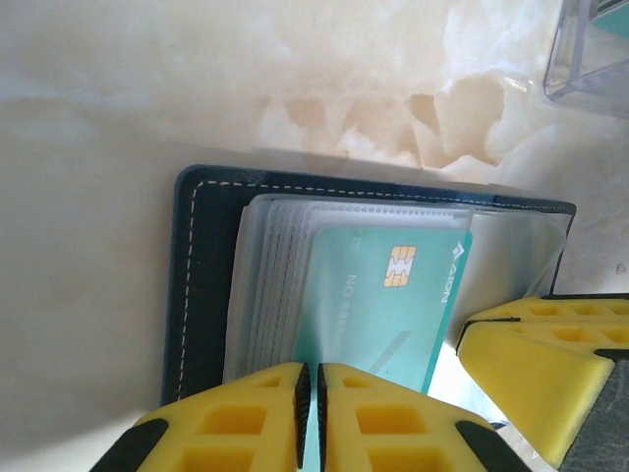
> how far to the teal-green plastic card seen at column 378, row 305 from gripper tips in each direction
It needs 1.7 cm to the right, 1.4 cm up and 1.2 cm forward.
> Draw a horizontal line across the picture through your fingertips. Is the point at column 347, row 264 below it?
No.
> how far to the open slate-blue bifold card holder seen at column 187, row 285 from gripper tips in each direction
It needs 2.6 cm to the left, 2.8 cm up and 0.2 cm back.
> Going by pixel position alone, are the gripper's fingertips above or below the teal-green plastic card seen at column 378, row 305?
The gripper's fingertips appear below the teal-green plastic card seen at column 378, row 305 in the image.
